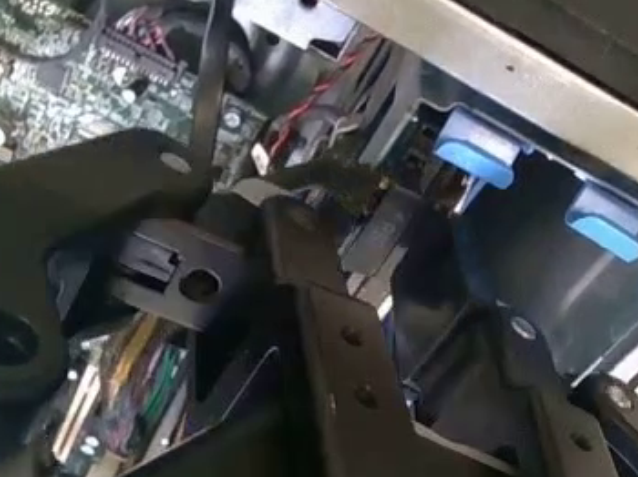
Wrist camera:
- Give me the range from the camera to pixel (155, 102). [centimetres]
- about 29.7 cm
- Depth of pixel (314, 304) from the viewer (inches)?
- about 3.6 in
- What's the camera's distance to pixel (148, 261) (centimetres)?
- about 10.3 cm
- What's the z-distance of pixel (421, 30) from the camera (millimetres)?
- about 118 mm
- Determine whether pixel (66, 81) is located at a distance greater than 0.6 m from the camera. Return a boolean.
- false
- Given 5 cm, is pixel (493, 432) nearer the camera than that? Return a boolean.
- false
